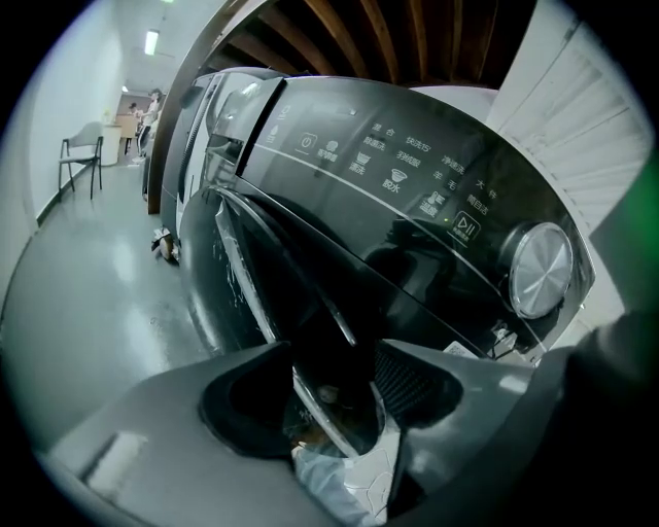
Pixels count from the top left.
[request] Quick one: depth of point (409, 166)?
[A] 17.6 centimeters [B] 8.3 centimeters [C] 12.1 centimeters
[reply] B
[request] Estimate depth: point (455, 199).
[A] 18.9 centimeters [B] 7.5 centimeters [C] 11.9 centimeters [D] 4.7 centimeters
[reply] B
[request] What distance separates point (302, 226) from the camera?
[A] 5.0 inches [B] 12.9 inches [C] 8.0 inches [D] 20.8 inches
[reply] A
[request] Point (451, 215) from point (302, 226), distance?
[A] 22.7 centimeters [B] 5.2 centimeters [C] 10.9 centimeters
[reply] C
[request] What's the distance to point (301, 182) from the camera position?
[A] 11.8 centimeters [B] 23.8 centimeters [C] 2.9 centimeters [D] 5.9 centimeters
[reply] A
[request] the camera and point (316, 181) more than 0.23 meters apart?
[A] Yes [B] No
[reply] B
